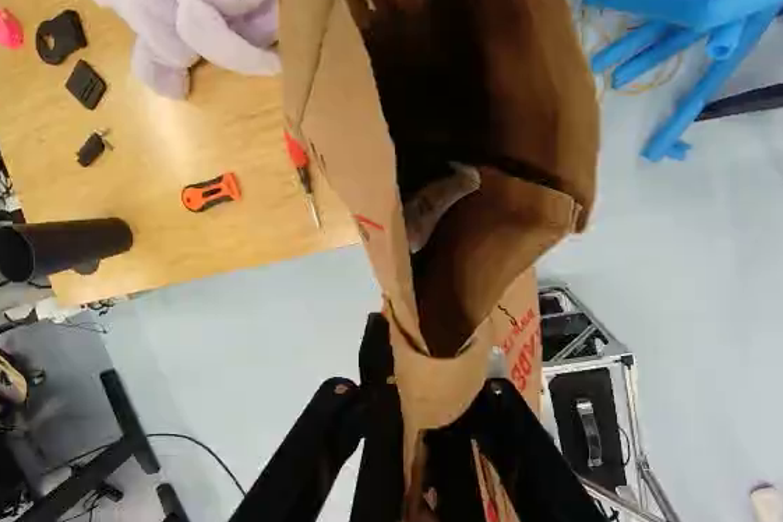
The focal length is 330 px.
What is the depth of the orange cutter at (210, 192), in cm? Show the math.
Physical size ~ 11.1 cm
Endpoints: (182, 201), (240, 184)
Size in the image = sqrt((240 - 182)**2 + (201 - 184)**2) = 60 px
Depth = focal length * physical size / size in the image = 330 * 11.1 / 60 = 61.0 cm
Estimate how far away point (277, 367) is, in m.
1.483
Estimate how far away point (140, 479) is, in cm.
174.7
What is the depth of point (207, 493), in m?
1.689
